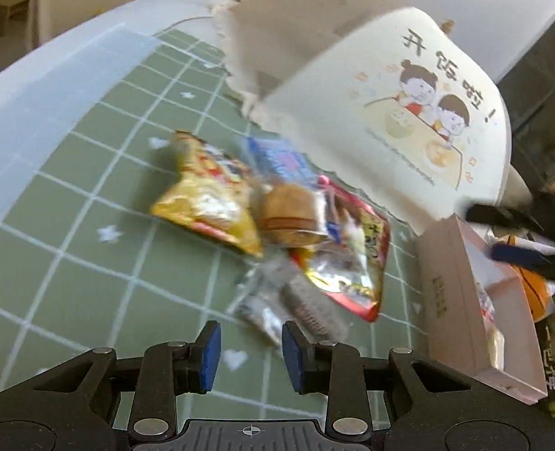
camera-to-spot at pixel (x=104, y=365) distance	0.074 meters
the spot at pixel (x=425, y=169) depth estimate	0.404 meters
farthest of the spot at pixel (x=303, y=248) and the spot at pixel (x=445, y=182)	the spot at pixel (x=445, y=182)
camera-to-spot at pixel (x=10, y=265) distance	0.145 meters
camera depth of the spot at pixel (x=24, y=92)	0.217 meters
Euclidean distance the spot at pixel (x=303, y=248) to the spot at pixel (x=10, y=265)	0.214 meters
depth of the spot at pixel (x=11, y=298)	0.136 meters
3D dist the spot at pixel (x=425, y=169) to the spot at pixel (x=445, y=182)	0.035 meters
